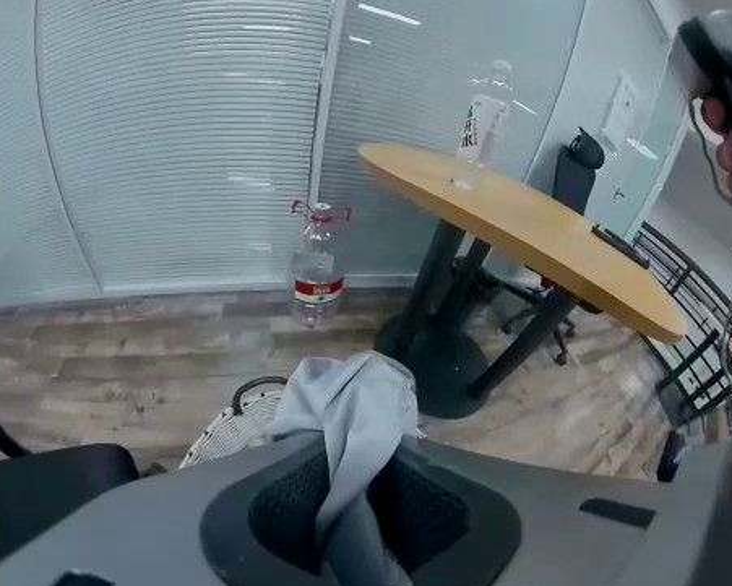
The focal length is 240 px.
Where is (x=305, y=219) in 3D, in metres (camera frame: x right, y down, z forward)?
(-0.225, -0.279, 0.897)

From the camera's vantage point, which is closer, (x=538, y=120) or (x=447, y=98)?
(x=447, y=98)

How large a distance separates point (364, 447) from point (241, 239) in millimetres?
1119

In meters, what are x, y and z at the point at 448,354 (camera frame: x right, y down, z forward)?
(0.390, 0.285, 1.098)

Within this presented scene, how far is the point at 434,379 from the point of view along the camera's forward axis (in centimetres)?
97.4

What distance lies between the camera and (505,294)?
66.01 inches

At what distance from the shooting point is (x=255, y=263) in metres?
1.110

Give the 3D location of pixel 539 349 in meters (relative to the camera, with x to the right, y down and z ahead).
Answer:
(1.069, 0.331, 1.314)

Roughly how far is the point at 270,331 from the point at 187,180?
0.705 metres

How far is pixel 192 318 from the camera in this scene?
0.946m

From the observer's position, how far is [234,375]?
0.807 meters

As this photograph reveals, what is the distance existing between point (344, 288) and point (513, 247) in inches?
43.56

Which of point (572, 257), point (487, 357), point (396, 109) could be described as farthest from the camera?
point (487, 357)

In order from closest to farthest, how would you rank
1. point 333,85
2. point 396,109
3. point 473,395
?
point 333,85
point 396,109
point 473,395

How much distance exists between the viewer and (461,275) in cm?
108.0

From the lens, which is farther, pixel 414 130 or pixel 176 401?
pixel 414 130

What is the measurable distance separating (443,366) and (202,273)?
121.3 centimetres

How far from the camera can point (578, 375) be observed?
122.2 centimetres

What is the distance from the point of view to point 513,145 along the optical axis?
3.419 feet

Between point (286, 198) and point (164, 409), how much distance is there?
0.926m

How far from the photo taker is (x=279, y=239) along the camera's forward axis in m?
1.073

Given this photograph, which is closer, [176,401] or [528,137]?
[176,401]

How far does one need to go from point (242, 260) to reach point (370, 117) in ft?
2.712
